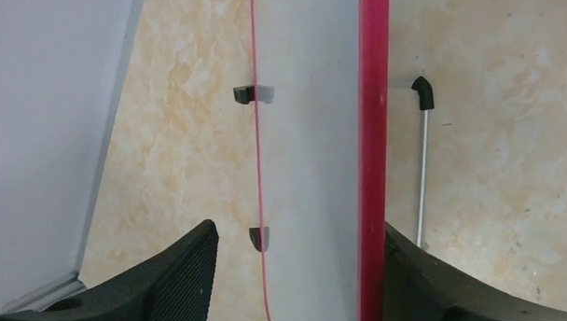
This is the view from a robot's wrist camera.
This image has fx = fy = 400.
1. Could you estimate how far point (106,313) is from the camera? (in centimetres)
Roughly 6.2 cm.
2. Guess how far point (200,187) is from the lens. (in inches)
It's roughly 18.7 in from the lens.
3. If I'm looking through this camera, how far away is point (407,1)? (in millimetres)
Close to 300 mm.
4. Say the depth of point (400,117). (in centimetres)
That's 32.4 cm.
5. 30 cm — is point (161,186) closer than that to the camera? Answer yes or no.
no
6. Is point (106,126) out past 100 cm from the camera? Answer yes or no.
no
